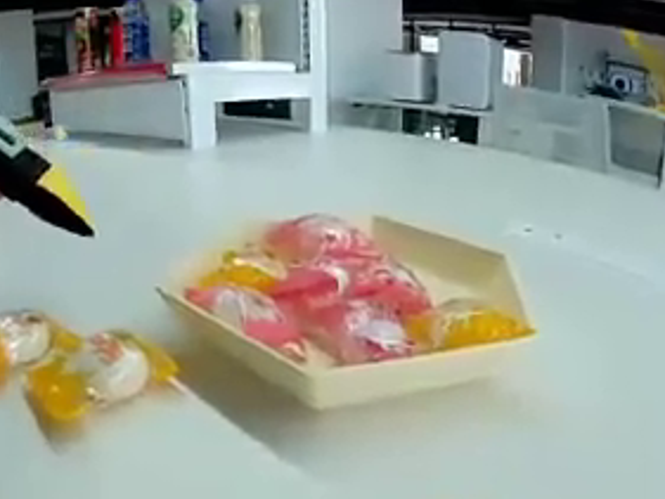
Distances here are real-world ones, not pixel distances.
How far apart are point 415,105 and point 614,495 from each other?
8.370ft

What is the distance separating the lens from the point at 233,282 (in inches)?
11.09

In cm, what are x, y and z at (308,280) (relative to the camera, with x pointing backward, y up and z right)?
(-26.9, -1.7, -1.3)

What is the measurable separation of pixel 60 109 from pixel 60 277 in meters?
1.061

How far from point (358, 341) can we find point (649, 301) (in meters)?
0.284

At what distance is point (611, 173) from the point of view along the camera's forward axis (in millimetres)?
1527

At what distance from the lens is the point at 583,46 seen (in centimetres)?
544.4

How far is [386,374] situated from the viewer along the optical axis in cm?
19.9

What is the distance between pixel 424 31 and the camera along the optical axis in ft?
18.594

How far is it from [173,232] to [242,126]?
2.864ft

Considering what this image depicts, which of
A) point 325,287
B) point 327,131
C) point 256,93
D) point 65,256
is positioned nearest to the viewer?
point 325,287

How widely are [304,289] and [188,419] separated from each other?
0.315ft

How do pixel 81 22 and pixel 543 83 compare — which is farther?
pixel 543 83

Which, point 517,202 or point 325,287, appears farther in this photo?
point 517,202

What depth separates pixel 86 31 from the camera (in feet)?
3.877

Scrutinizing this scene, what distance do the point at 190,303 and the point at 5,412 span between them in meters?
0.106

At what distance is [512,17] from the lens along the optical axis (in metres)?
5.074

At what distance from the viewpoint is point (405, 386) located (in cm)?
20.9

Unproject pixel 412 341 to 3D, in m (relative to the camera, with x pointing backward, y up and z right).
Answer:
(-0.232, -0.043, 0.039)

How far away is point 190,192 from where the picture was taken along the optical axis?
577 millimetres

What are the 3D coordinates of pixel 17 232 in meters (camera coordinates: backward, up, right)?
(-0.428, 0.022, -0.312)

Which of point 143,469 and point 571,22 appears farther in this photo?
point 571,22

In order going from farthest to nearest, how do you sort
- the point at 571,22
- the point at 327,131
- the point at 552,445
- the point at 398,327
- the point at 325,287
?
the point at 571,22 → the point at 327,131 → the point at 325,287 → the point at 398,327 → the point at 552,445
